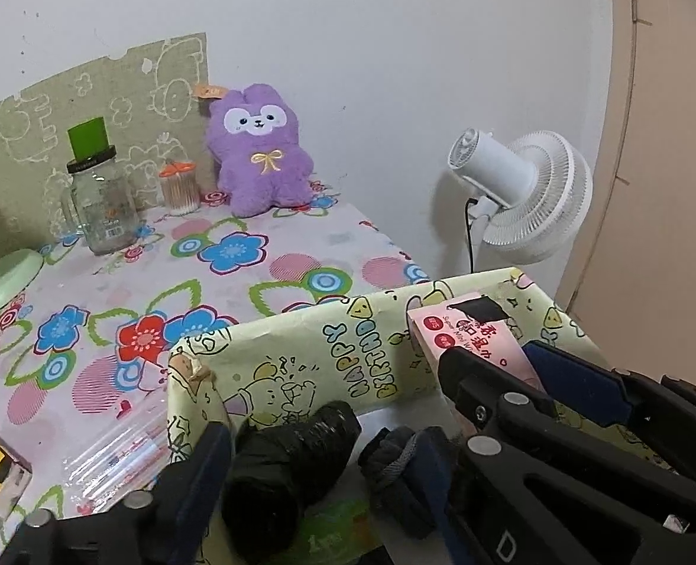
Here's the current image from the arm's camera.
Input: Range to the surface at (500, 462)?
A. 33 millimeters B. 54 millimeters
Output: B. 54 millimeters
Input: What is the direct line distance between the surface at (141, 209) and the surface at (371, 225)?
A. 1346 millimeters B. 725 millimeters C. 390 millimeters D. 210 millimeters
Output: C. 390 millimeters
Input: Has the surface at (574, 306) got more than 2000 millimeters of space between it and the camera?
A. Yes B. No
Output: B. No
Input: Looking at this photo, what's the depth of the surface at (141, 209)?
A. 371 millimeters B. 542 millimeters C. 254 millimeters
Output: B. 542 millimeters
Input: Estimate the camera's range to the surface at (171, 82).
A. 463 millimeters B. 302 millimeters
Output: A. 463 millimeters
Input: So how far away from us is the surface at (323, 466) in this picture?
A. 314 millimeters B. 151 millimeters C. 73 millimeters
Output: B. 151 millimeters
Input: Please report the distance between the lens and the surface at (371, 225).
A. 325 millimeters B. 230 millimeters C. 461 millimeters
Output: C. 461 millimeters
